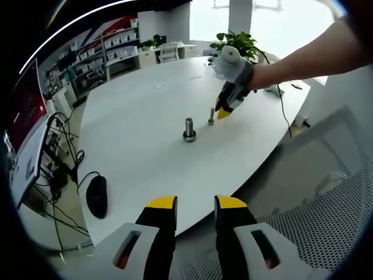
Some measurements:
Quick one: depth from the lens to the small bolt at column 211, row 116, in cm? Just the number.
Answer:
37.0
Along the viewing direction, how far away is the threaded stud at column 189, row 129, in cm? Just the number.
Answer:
31.8
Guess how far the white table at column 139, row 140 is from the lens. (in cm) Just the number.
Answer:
34.9
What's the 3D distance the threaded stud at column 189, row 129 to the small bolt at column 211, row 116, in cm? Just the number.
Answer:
9.6
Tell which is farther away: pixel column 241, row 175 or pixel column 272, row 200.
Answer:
pixel column 241, row 175
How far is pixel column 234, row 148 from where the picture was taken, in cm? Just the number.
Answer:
32.7
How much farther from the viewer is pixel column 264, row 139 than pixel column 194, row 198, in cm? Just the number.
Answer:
10.7
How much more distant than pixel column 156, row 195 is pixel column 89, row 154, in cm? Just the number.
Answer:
6.6
